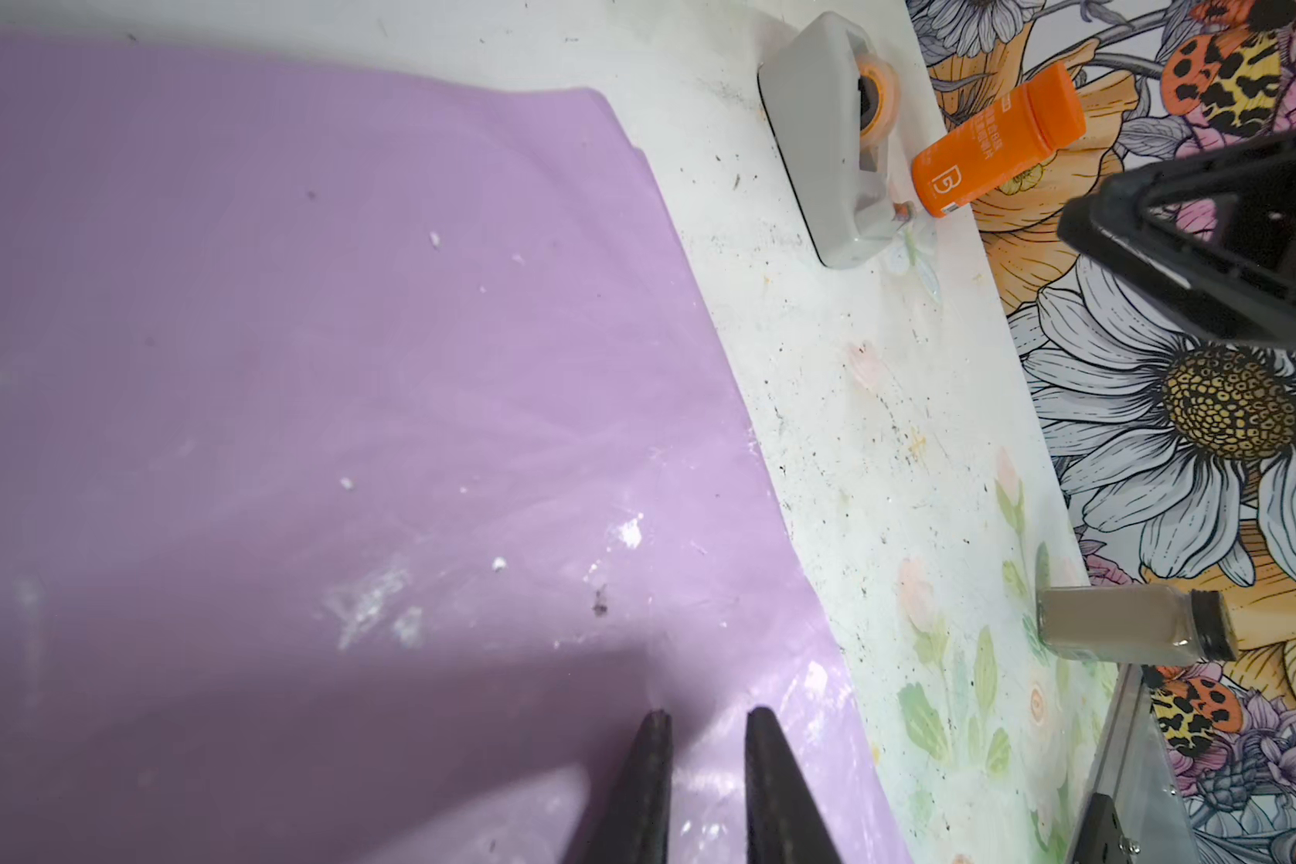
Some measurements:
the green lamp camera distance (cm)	Not in this picture
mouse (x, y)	Not in frame
